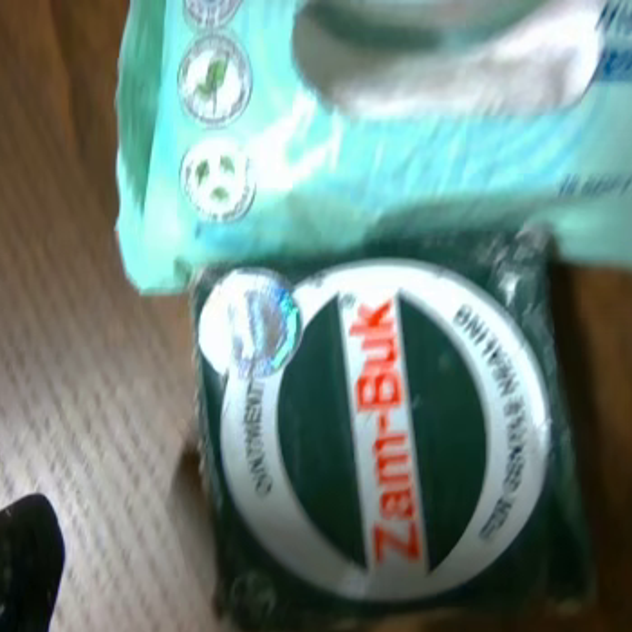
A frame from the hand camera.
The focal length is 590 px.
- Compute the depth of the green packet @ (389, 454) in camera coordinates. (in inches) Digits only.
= 3.9
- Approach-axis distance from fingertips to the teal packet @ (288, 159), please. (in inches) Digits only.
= 0.9
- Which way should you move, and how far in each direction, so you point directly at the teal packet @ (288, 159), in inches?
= left: 0.4 / up: 2.2
